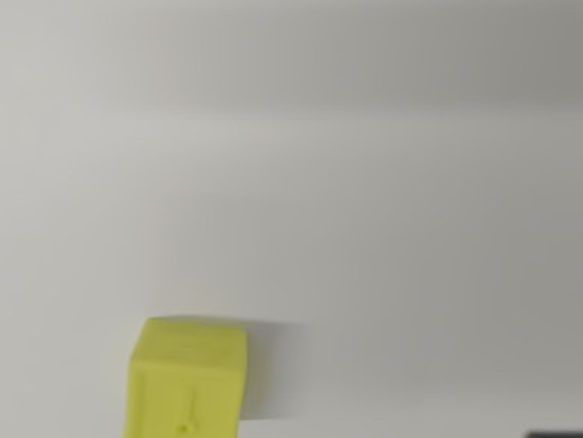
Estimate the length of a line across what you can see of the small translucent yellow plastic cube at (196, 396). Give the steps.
Actual size ≈ 5.2 cm
Edge pixels: (130, 389), (241, 402)
Size in the image = √((241 - 130)² + (402 - 389)²) = 112 px
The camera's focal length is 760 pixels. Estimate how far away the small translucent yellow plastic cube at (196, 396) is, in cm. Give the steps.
Distance = focal length · actual size / size in the image = 760 · 5.2 / 112 = 35.3 cm
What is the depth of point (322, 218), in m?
0.380
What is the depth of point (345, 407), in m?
0.407
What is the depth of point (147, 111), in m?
0.369
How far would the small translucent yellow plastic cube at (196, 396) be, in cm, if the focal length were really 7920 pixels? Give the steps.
Distance = focal length · actual size / size in the image = 7920 · 5.2 / 112 = 367.7 cm
